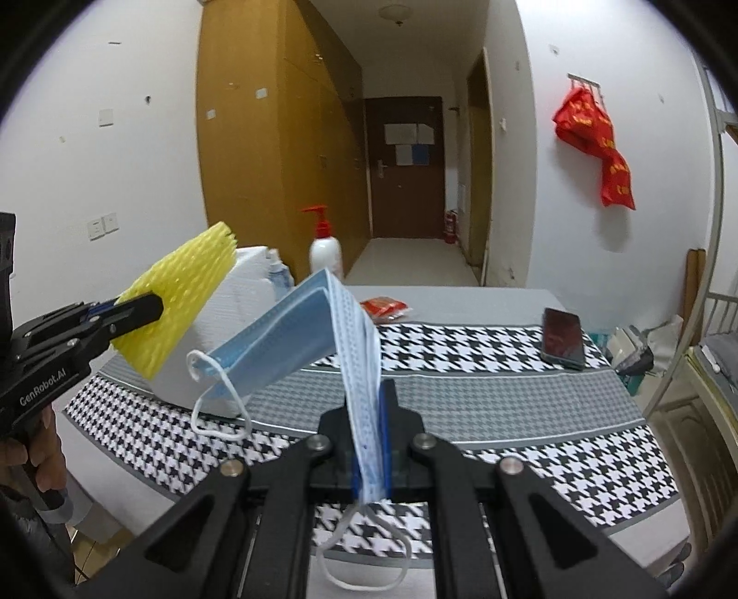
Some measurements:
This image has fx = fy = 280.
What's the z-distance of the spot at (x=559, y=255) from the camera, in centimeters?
117 cm
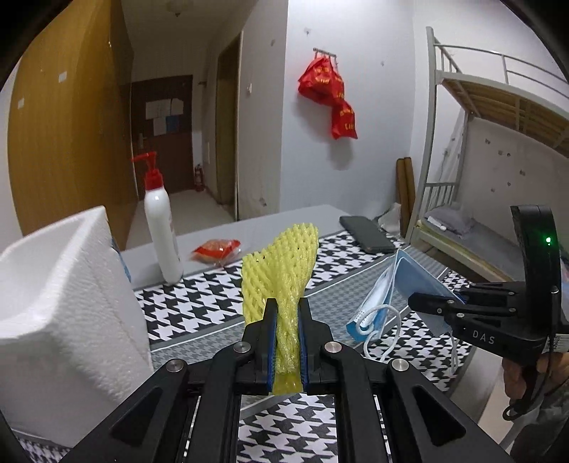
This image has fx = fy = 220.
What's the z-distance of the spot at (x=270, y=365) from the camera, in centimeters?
7 cm
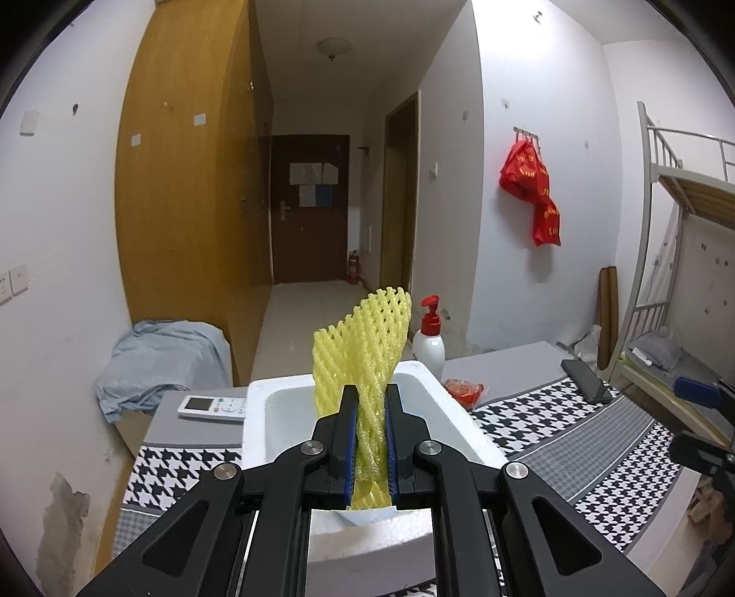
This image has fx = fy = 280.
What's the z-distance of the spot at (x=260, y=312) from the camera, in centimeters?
244 cm
